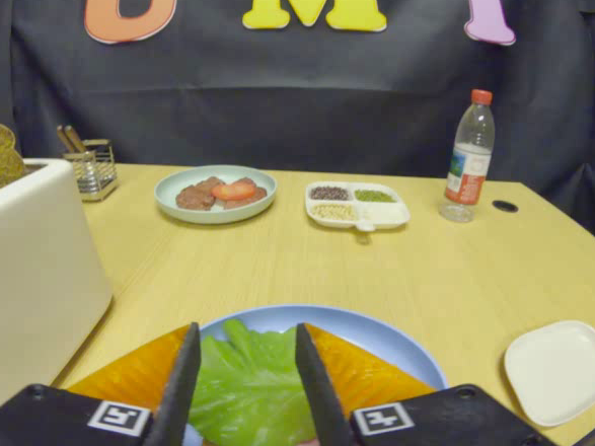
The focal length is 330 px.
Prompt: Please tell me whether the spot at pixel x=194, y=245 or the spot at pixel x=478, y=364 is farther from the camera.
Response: The farther one is the spot at pixel x=194, y=245.

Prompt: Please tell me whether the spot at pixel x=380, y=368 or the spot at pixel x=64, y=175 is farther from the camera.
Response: The farther one is the spot at pixel x=64, y=175.

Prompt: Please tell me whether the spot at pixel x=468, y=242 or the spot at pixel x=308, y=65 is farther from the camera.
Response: The farther one is the spot at pixel x=308, y=65.

